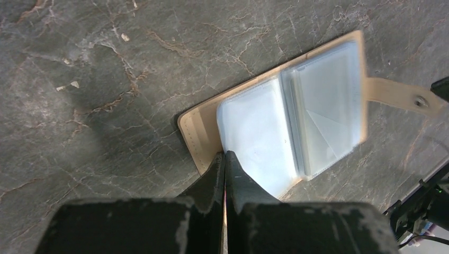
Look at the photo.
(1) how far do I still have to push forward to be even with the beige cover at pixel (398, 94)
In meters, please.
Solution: 0.056 metres
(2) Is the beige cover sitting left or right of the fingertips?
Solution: right
